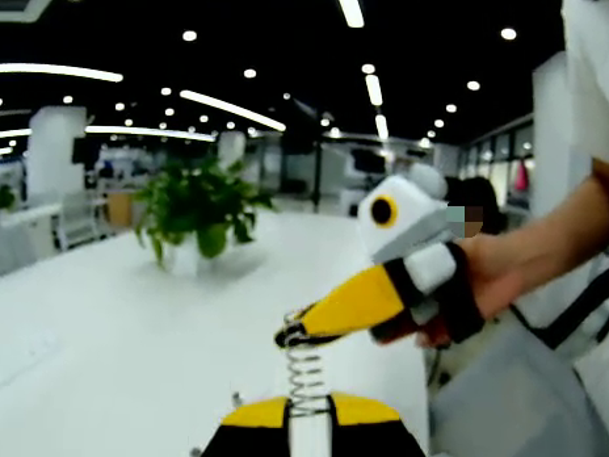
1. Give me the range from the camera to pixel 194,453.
About 0.159 meters from the camera.
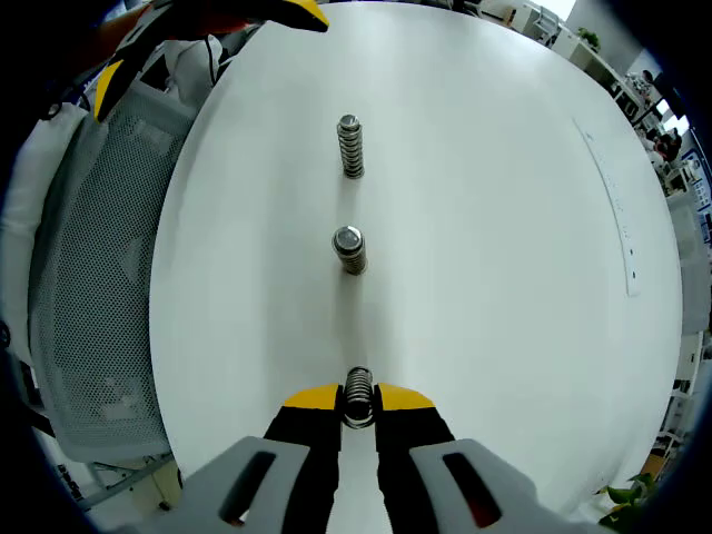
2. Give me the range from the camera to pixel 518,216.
About 0.169 meters from the camera.
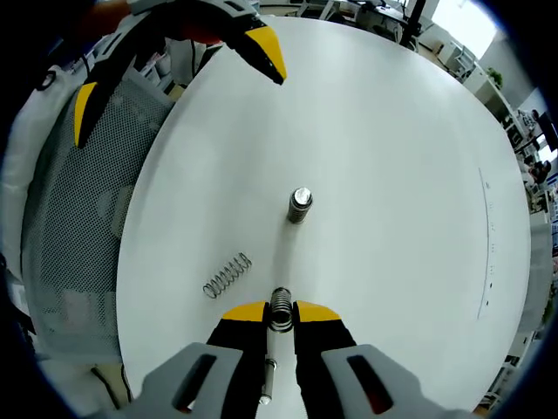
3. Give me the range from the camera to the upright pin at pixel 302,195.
About 0.117 meters from the camera.
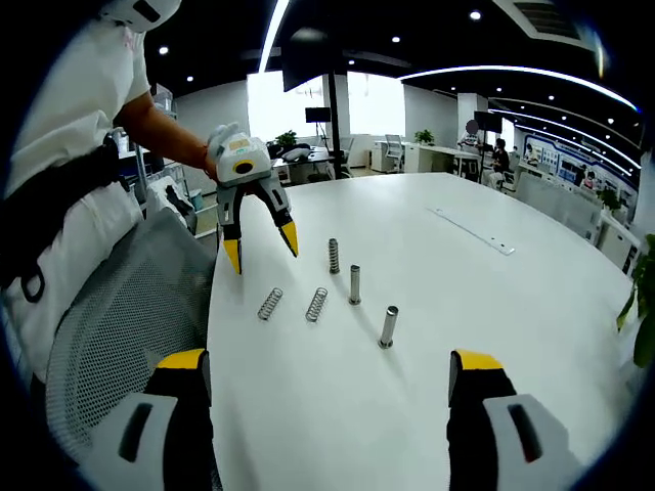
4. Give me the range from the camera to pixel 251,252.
About 0.424 meters from the camera.
